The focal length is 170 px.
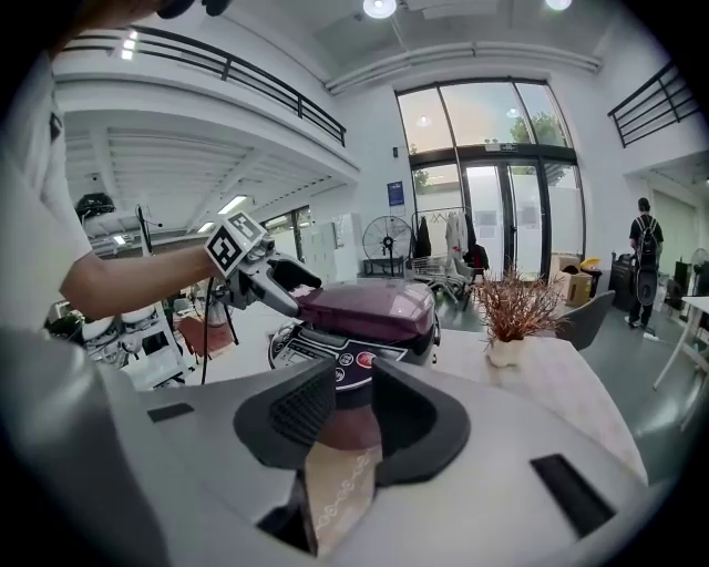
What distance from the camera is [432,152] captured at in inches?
103.08

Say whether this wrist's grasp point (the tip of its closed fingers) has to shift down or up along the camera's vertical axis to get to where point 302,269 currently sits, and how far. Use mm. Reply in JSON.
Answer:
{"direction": "up", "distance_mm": 70}

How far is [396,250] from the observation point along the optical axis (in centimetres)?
318.3

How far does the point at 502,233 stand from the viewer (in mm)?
2483

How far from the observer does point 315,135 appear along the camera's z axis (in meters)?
1.900

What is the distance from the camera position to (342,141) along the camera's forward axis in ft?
9.902

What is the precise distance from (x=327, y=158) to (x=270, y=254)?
274.7cm

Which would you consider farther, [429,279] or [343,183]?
[343,183]

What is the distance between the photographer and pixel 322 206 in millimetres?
3731

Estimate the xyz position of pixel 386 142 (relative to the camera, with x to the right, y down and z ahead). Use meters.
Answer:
(0.604, -2.715, 2.788)

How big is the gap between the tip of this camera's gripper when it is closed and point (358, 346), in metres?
0.091

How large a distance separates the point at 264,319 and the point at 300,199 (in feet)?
10.014

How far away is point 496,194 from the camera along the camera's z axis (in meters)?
2.364

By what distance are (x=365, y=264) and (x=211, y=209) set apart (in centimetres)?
385.0

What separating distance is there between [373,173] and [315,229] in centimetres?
168.9

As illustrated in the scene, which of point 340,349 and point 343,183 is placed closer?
point 340,349

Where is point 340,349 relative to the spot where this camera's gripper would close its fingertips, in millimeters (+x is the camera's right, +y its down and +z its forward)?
(-11, 33, 86)

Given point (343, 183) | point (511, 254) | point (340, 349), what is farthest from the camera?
point (343, 183)

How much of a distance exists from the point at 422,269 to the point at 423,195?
57.38 inches

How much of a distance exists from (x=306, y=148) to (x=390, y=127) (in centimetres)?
201.6

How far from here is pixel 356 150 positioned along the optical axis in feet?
10.019

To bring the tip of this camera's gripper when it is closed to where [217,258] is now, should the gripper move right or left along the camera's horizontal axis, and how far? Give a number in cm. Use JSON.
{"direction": "left", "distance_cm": 20.6}

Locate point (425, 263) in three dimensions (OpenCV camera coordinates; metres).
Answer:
(1.268, -0.278, 2.899)

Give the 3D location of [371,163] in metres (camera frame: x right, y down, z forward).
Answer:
(0.322, -2.324, 3.002)

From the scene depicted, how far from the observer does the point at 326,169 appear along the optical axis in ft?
8.194

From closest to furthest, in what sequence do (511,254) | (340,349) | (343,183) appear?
(340,349), (511,254), (343,183)

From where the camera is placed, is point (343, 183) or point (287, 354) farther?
point (343, 183)
